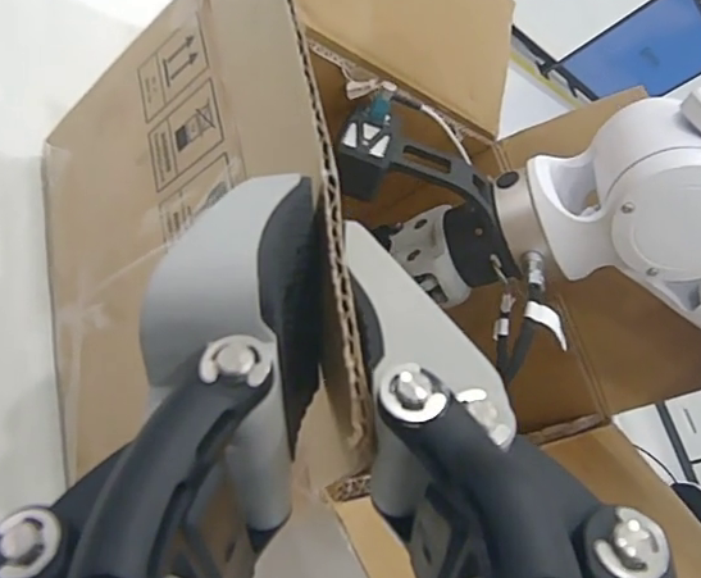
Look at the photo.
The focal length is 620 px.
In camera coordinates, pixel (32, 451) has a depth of 301 millimetres.
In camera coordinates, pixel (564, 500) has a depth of 80 millimetres.
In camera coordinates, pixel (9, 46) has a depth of 374 millimetres.
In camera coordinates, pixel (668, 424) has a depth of 2911 millimetres.
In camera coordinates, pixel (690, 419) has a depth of 2845 millimetres.
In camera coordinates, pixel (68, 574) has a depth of 68 millimetres.
